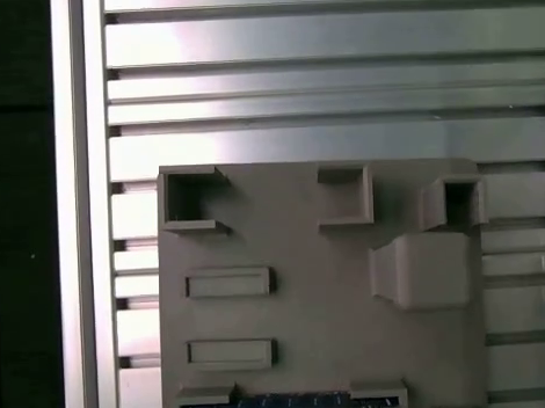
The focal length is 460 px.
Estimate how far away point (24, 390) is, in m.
1.078
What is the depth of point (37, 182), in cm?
109.7
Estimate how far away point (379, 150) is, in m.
0.316
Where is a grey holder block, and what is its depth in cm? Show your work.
Pixel: (420, 271)
Edge pixels: (418, 233), (421, 309)
Span in the image = sqrt((421 - 418)^2 + (309 - 233)^2) = 76 px
Real span ≈ 2.8 cm
Distance = focal length * real span / span in the image = 460 * 2.8 / 76 = 16.9 cm
